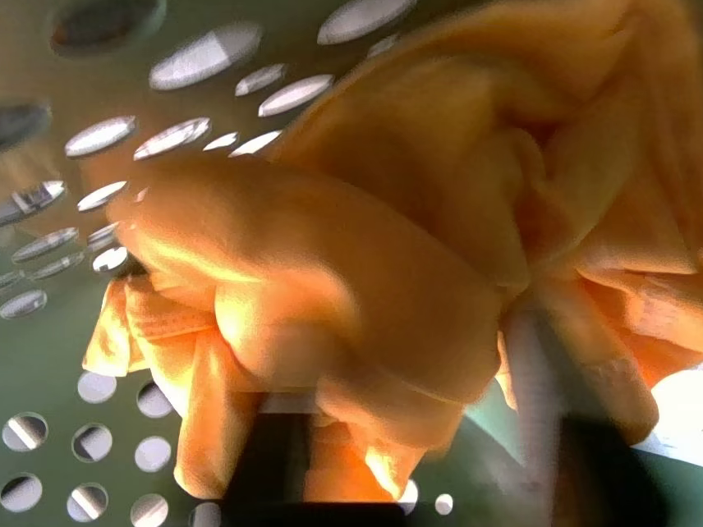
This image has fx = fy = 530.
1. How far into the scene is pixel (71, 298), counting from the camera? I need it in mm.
182
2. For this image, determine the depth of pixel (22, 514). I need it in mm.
193
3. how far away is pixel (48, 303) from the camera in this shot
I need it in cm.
18.0
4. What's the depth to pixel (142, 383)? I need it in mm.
205
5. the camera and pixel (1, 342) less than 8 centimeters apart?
no
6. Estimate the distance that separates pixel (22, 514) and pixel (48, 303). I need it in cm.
7.9
